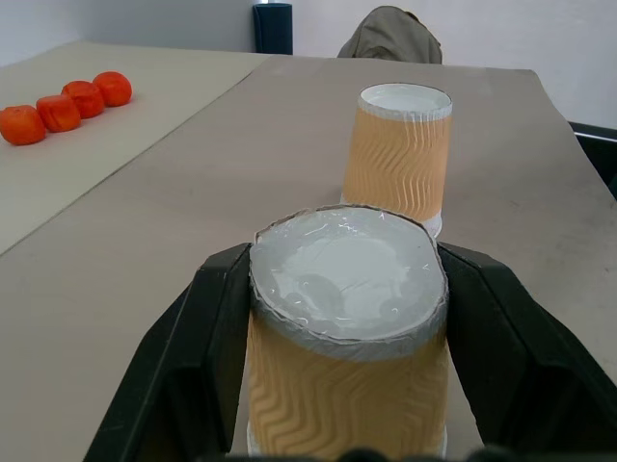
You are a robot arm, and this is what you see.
> Which is closest to the camera between point x=359, y=302 and point x=602, y=254?
point x=359, y=302
> Which is closest to the camera between point x=83, y=219 and point x=406, y=447?
point x=406, y=447
> Which is closest to the camera between point x=124, y=104 and point x=443, y=149?
point x=443, y=149
> what's the real distance point x=406, y=447 to point x=135, y=93
Use centimetres.
52.0
> Please report the distance between the lens and point x=135, y=93. Use centimetres.
48.9
> distance point x=443, y=149 and point x=83, y=219
Use centimetres.
24.3
